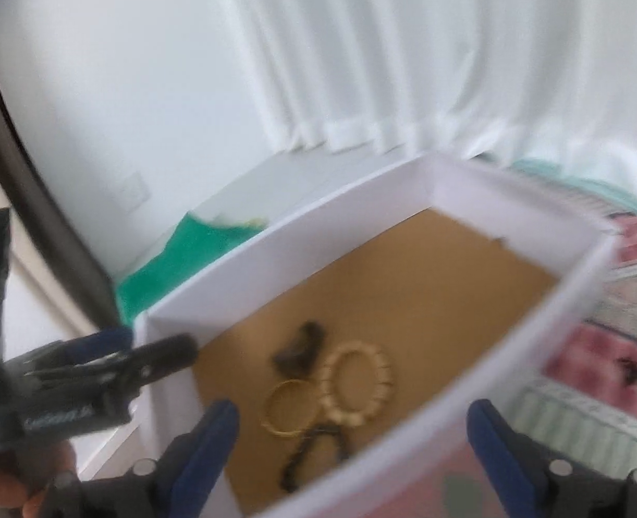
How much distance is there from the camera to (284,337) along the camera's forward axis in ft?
1.225

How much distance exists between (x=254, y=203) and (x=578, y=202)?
2.221 ft

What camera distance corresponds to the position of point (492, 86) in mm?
458

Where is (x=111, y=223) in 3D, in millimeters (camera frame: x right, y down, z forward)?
(-563, -118, 740)

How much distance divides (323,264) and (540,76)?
48.4 centimetres

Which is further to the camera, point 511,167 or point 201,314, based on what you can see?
point 511,167

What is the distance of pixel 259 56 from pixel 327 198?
2.175ft

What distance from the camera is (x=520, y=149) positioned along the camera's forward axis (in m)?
0.500

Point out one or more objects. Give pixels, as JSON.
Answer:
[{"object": "patterned pink mat", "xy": [634, 420]}]

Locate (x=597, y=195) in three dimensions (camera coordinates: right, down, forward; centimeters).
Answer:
(47.1, -13.7, 39.2)

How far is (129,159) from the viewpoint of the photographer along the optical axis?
725 millimetres

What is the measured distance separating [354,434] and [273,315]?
0.195m

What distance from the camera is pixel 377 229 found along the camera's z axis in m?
0.463

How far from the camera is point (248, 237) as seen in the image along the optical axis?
585 millimetres

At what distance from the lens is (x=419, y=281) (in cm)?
37.4

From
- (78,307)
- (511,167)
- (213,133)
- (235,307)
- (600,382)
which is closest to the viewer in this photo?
(600,382)

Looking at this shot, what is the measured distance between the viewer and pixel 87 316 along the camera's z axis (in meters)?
0.585

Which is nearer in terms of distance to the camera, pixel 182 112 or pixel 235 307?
pixel 235 307
